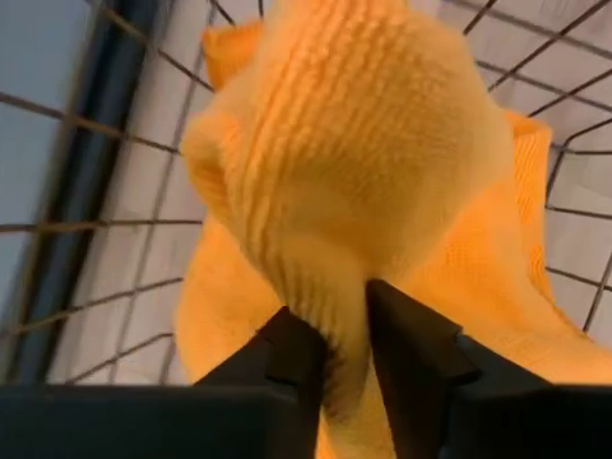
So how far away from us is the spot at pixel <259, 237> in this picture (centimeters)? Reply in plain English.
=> Along the camera's viewing axis, the spot at pixel <259, 237> is 9 centimeters out.
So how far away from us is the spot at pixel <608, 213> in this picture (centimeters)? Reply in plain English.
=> Along the camera's viewing axis, the spot at pixel <608, 213> is 20 centimeters out.
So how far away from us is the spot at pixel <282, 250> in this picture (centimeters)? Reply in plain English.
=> Along the camera's viewing axis, the spot at pixel <282, 250> is 9 centimeters out.
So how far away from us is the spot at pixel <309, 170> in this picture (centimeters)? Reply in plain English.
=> Along the camera's viewing axis, the spot at pixel <309, 170> is 9 centimeters out.
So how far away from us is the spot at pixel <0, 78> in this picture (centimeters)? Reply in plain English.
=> Along the camera's viewing axis, the spot at pixel <0, 78> is 19 centimeters out.
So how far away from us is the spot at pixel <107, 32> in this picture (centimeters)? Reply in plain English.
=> Along the camera's viewing axis, the spot at pixel <107, 32> is 18 centimeters out.
